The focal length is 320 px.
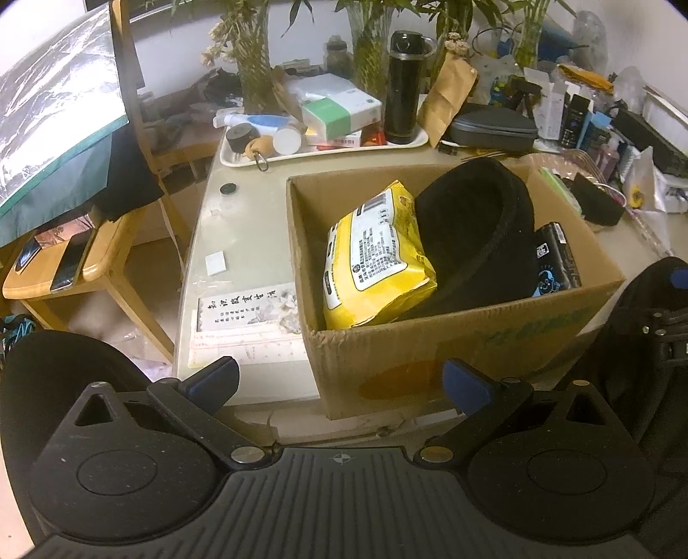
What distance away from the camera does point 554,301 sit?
7.18 inches

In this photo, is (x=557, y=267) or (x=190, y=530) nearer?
(x=190, y=530)

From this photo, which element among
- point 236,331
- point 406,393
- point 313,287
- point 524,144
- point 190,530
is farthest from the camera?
point 524,144

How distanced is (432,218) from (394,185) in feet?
0.179

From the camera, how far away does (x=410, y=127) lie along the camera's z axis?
1.934ft

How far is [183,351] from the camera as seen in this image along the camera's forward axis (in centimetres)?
35.4

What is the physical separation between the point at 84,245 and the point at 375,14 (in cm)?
75.8

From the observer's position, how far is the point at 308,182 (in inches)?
10.66

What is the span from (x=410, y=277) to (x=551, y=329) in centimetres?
13.8

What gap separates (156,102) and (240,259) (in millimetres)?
1037

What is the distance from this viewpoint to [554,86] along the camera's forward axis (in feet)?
1.722

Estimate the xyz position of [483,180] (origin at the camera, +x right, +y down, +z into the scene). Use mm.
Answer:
(108, -80, 216)

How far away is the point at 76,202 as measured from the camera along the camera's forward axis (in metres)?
0.453

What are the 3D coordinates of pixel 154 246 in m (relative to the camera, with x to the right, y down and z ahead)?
(-0.728, -0.155, 1.089)

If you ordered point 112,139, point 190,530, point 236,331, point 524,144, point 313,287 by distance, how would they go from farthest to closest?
1. point 524,144
2. point 112,139
3. point 236,331
4. point 313,287
5. point 190,530

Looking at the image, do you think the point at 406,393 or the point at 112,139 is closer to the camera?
the point at 406,393

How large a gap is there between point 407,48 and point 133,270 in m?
1.148

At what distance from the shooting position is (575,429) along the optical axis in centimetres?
5.7

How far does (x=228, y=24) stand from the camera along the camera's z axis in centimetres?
34.9

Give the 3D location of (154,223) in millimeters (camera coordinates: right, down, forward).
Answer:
(-691, -231, 1021)

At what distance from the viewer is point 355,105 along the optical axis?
21.38 inches

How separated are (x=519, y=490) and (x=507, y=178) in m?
0.204

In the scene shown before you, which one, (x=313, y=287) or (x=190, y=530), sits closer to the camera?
(x=190, y=530)
